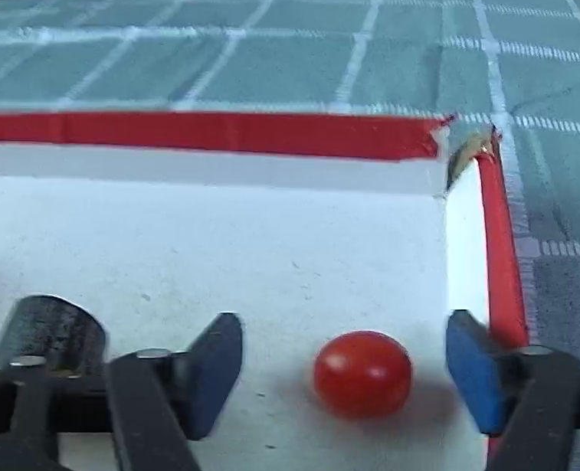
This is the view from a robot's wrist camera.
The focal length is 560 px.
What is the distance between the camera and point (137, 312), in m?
0.202 m
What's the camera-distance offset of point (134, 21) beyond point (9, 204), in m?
0.199 m
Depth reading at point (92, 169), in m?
0.263 m
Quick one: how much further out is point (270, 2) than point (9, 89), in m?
0.095 m
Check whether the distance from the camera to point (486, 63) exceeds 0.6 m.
No
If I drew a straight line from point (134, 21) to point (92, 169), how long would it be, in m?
0.248 m
